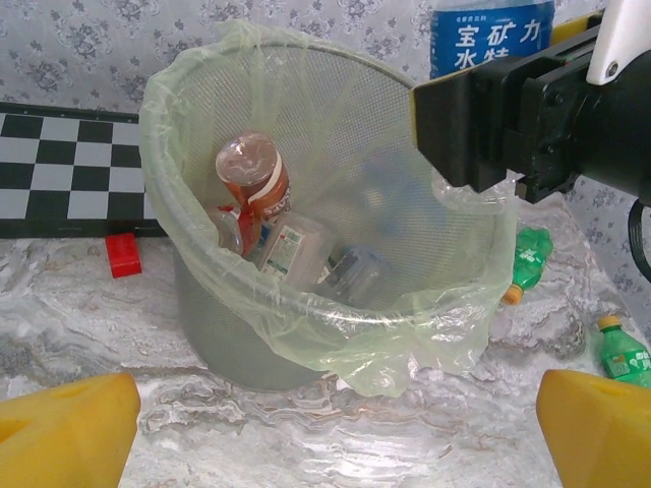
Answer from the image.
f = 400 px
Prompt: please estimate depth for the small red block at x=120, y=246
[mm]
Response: About 472mm.

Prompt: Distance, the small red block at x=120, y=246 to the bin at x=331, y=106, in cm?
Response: About 29.7cm.

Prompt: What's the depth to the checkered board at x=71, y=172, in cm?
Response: About 47.8cm.

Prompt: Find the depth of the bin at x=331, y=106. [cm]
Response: About 39.2cm.

